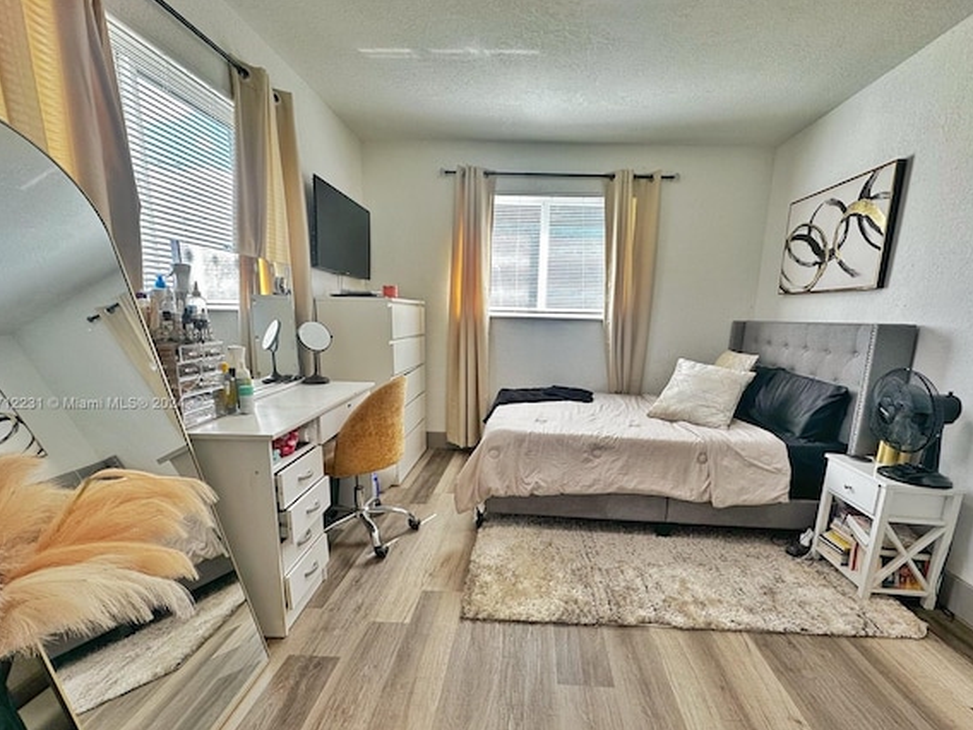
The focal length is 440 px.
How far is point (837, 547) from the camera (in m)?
2.084
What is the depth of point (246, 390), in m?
1.674
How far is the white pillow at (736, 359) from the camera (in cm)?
318.0
